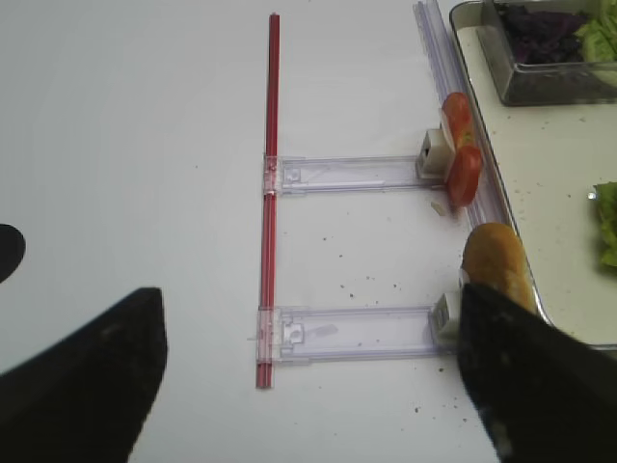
[INFO] fingertip-to-tomato slice at 461,183 distance: 10.1 in
